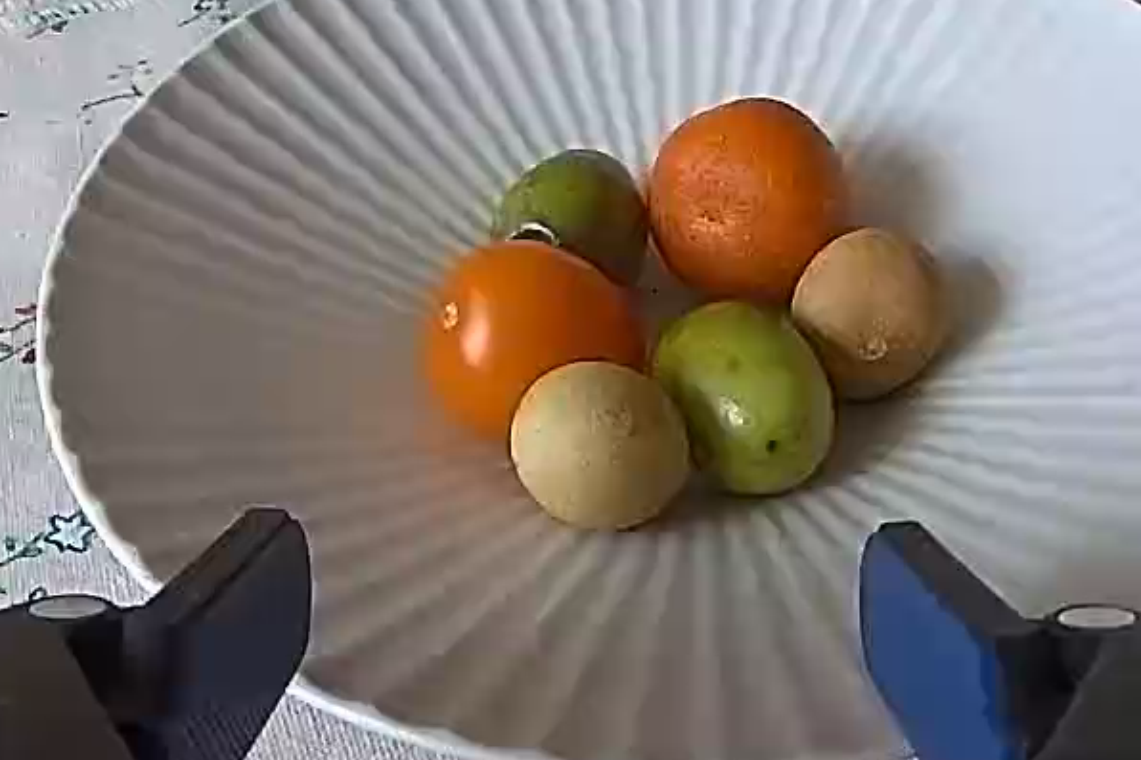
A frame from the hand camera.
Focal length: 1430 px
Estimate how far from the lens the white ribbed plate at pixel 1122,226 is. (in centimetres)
Roughly 23.8 centimetres from the viewpoint.
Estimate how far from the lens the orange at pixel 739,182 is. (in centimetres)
Roughly 24.1 centimetres from the viewpoint.
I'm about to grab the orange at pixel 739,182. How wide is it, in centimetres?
3.3 centimetres
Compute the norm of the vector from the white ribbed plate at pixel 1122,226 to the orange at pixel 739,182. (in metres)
0.069 metres or so.
